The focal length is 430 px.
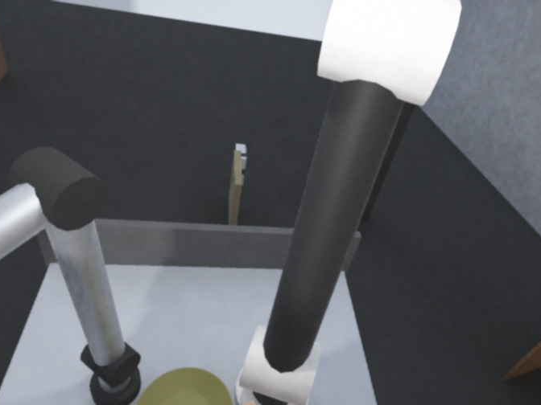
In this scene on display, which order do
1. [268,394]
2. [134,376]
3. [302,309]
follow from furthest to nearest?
[134,376] > [268,394] > [302,309]

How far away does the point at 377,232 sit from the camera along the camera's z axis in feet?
8.25

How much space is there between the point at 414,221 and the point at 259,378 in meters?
2.15

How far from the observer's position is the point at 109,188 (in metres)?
2.47

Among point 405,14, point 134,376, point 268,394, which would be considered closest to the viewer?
point 405,14

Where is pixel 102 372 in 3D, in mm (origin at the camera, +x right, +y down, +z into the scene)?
(-270, 275, 710)

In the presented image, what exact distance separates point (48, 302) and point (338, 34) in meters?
0.83

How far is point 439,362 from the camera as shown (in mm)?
1917

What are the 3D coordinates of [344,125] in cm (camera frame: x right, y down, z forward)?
(8.3, -8.6, 46.9)

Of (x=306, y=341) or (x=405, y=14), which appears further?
(x=306, y=341)

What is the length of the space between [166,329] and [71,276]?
42.0 centimetres

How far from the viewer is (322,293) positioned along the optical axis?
610 mm

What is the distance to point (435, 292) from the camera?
7.318 ft

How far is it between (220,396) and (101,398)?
0.21 metres

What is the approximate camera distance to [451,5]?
15.73 inches

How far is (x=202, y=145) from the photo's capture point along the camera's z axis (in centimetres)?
291.3

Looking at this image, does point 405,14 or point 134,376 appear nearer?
point 405,14

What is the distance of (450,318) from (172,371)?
5.627 ft

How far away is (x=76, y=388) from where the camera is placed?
81.0cm

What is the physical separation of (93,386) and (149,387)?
0.09 meters

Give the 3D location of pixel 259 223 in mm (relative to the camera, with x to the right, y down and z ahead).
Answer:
(-58, 121, 2429)

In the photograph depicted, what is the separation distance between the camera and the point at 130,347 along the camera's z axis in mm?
744
